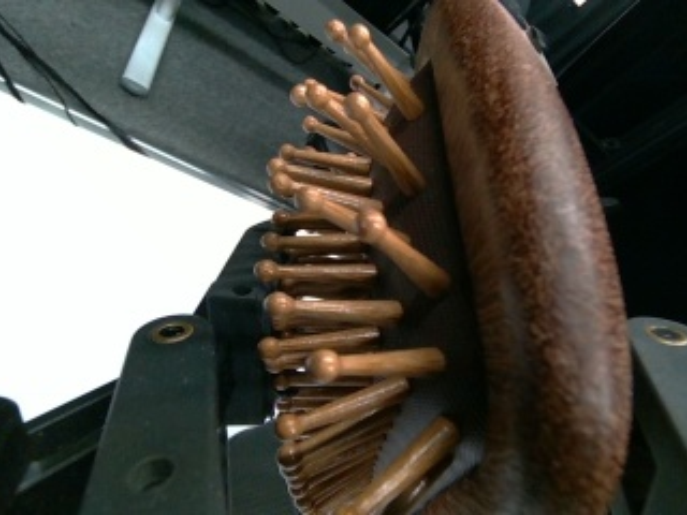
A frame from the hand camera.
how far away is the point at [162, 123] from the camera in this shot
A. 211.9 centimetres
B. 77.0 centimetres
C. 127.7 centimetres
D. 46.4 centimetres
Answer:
C
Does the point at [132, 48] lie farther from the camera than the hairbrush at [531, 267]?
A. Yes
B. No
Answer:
A
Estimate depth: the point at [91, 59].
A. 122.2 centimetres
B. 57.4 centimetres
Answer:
A
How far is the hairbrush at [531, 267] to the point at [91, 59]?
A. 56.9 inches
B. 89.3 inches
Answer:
A
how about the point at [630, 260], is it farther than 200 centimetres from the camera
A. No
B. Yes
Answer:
A
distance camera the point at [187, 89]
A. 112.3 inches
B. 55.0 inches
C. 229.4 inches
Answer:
B
